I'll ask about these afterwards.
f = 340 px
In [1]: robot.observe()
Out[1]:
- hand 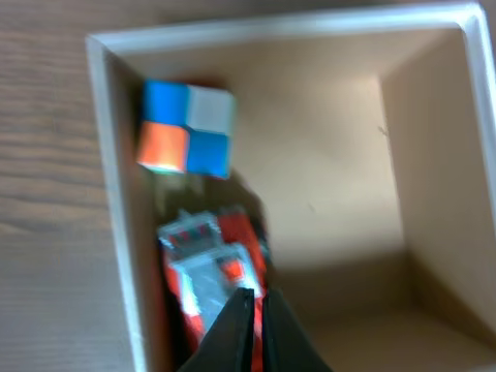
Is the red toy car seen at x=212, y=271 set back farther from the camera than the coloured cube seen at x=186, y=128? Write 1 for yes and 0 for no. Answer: 0
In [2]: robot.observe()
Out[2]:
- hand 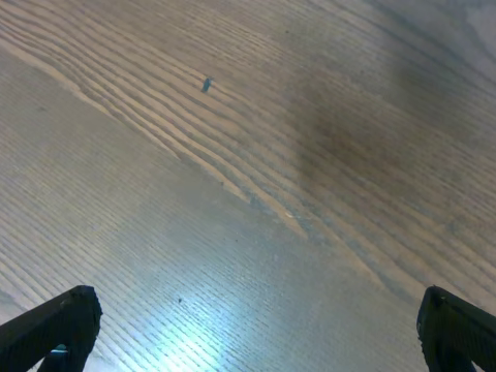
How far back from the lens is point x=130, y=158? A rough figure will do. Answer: 32 cm
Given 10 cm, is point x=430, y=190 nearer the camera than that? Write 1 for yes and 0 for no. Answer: 0
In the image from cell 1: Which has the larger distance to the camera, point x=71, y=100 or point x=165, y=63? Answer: point x=71, y=100
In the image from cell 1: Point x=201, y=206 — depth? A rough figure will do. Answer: 24 cm
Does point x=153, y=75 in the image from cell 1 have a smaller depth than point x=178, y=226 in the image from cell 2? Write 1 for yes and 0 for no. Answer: 1
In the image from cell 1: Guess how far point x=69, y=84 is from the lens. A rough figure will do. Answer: 24 cm
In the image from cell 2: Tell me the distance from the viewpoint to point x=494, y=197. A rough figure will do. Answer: 28 cm
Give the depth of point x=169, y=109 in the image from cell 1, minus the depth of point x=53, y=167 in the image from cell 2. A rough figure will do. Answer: -13 cm
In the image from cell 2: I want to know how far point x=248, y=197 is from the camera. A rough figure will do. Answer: 30 cm
